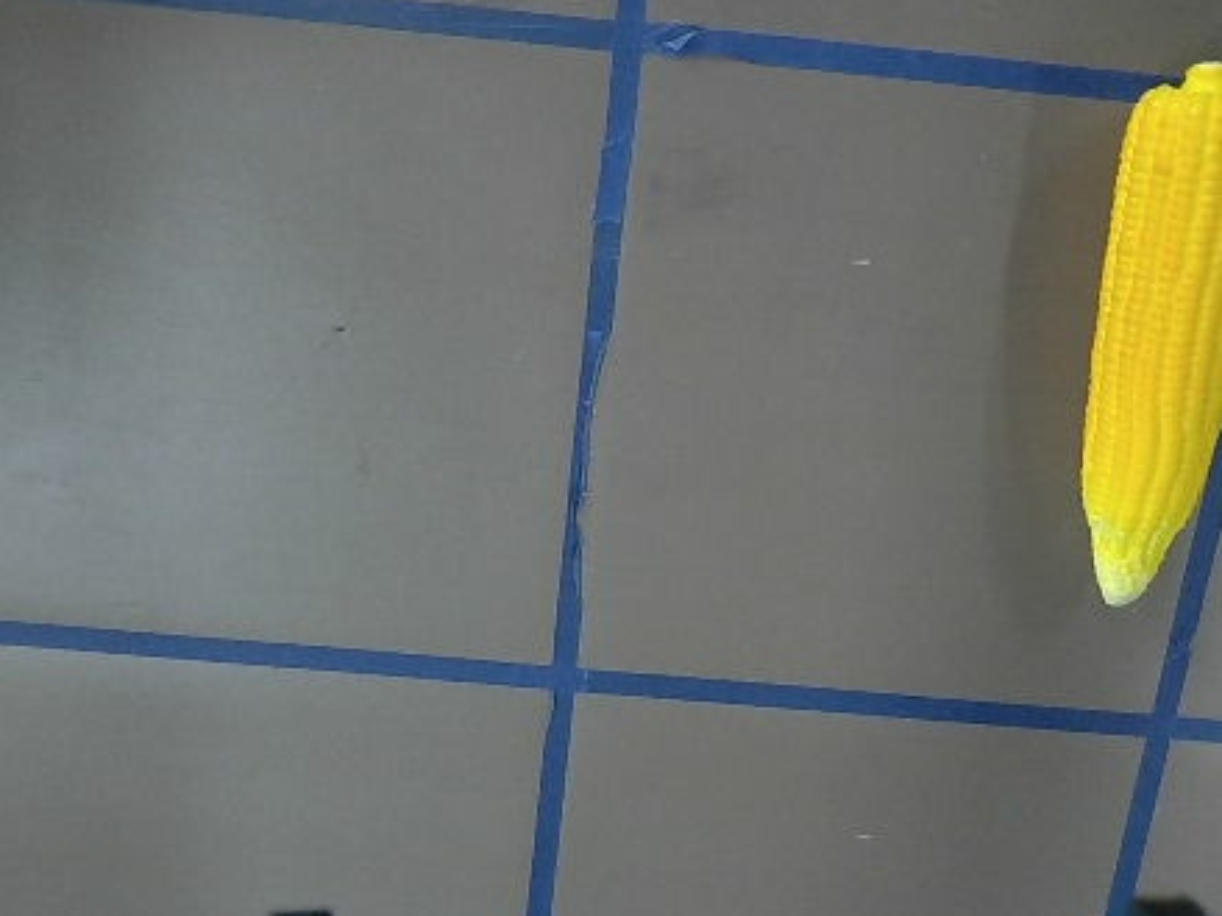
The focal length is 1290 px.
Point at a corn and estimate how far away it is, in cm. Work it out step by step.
Pixel: (1198, 174)
Opposite edges: (1116, 606), (1220, 64)
Span in the image = sqrt((1220 - 1116)**2 + (606 - 64)**2) = 552 px
True span ~ 18.6 cm
Depth = focal length * true span / span in the image = 1290 * 18.6 / 552 = 43.5 cm
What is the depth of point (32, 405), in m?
0.465
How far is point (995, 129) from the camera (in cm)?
44.4
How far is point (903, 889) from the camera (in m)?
0.525
